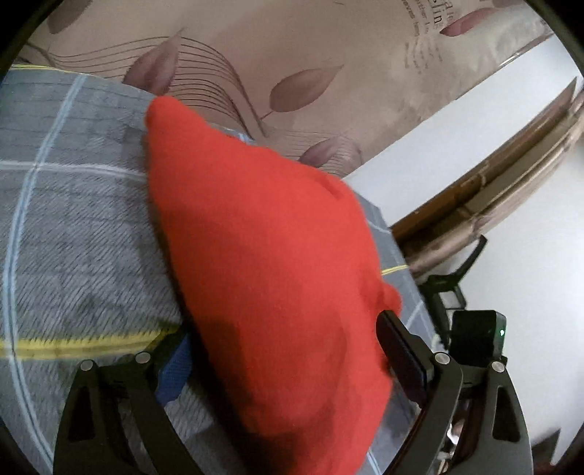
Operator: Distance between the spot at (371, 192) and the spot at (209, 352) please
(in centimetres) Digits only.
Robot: 52.4
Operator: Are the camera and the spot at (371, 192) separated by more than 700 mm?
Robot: No.
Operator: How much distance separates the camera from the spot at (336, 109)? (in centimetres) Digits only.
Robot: 25.5
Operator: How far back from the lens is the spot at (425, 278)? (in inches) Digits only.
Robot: 50.8
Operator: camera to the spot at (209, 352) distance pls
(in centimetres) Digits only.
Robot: 10.0
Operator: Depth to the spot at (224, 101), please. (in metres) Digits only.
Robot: 0.199
